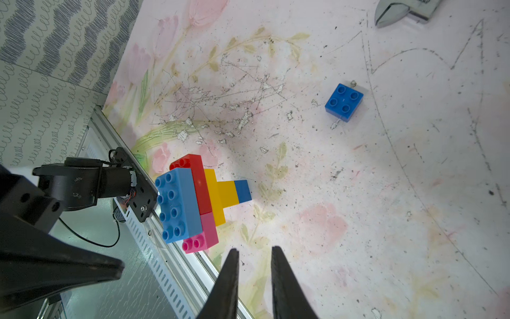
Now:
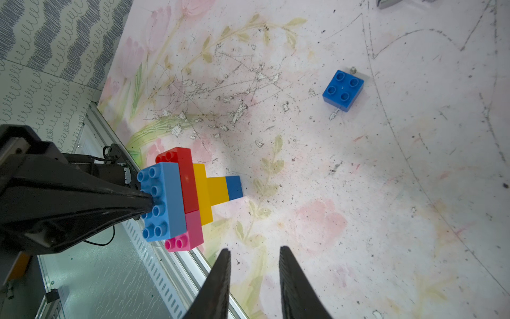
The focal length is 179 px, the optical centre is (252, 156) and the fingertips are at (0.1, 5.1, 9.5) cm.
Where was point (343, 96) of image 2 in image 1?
[344, 108]
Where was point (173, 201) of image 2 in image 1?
[189, 204]
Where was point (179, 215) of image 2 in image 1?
[195, 216]
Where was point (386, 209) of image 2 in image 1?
[384, 213]
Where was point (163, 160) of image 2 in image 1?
[177, 166]
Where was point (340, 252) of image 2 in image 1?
[341, 254]
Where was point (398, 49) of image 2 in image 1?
[395, 66]
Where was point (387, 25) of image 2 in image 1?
[384, 43]
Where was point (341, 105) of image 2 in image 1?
[342, 116]
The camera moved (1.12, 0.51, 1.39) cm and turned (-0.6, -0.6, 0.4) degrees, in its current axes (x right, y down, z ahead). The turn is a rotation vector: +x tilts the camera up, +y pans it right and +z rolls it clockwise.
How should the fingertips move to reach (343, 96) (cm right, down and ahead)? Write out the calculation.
In image 1: (344, 108)
Lens distortion: small
Corrected for the turn = (344, 108) rotated by (0.6, 0.6, -0.4) degrees = (346, 105)
Shift in y = 105 - 96 = 9 px, too small to triangulate
Estimated depth ≈ 20.2 cm
Right of the camera ≈ 10.2 cm
Down from the camera ≈ -6.3 cm
From the fingertips = (right, down, depth) - fingertips = (10.2, -6.3, 20.2) - (0.1, 5.1, 9.5) = (10.1, -11.4, 10.7) cm
Would closing now pinch that exact spot? no
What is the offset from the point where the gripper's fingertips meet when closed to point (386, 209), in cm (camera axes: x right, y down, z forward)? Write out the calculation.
In image 1: (384, 213)
Lens distortion: small
Corrected for the turn = (384, 213) rotated by (0.6, 0.6, -0.4) degrees = (387, 210)
Shift in x = 387 - 386 = 1 px, too small to triangulate
Estimated depth ≈ 19.2 cm
Right of the camera ≈ 14.4 cm
Down from the camera ≈ 5.3 cm
From the fingertips = (right, down, depth) - fingertips = (14.4, 5.3, 19.2) - (0.1, 5.1, 9.5) = (14.3, 0.2, 9.7) cm
Would closing now pinch that exact spot? no
